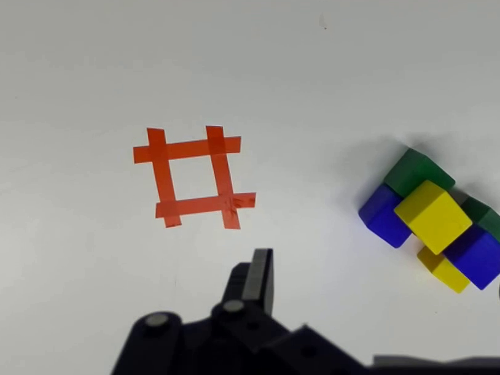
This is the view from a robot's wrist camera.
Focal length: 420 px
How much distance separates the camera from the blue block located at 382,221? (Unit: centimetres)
46.6 cm
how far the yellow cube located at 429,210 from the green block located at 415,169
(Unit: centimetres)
6.0 cm
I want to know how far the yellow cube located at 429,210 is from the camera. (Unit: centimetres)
41.4 cm
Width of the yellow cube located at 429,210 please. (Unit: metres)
0.065 m
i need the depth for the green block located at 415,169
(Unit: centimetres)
45.3 cm
